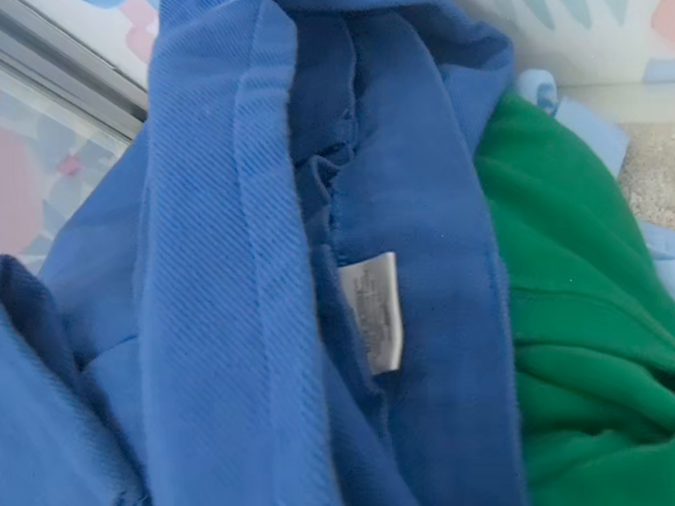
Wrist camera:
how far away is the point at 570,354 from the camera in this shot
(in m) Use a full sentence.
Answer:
The distance from the camera to the point at 570,354 is 0.144 metres.
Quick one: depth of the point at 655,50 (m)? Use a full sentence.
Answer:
From where the picture was taken, the point at 655,50 is about 0.235 metres away.
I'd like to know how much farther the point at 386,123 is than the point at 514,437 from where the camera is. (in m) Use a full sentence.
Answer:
Relative to the point at 514,437, the point at 386,123 is further back by 0.083 metres.
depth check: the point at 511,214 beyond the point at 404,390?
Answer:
yes
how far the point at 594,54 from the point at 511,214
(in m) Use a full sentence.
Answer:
The direct distance between the point at 594,54 and the point at 511,214 works out to 0.116 metres.
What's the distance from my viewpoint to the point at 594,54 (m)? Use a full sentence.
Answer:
Measured from the camera, the point at 594,54 is 0.252 metres away.
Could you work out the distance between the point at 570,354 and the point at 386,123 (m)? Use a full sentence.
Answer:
The 3D distance between the point at 570,354 and the point at 386,123 comes to 0.109 metres.
